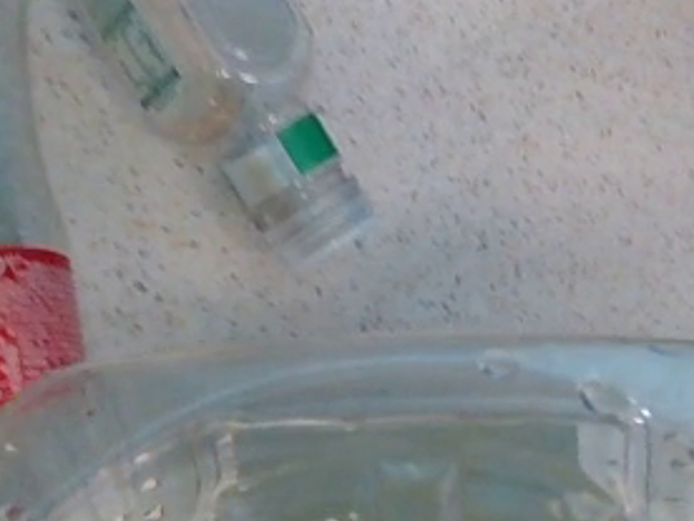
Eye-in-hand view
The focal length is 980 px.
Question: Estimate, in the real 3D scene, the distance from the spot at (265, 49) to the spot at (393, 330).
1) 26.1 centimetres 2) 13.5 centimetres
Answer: 2

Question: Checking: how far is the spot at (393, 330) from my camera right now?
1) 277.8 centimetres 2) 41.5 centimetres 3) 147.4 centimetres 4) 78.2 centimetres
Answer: 2

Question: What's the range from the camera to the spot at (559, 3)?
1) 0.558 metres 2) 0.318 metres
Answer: 1

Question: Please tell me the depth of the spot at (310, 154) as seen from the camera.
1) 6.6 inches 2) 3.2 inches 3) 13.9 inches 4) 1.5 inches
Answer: 3

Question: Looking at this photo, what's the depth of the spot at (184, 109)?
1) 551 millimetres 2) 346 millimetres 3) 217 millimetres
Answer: 2

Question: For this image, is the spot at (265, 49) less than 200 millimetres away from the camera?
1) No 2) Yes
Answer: 1

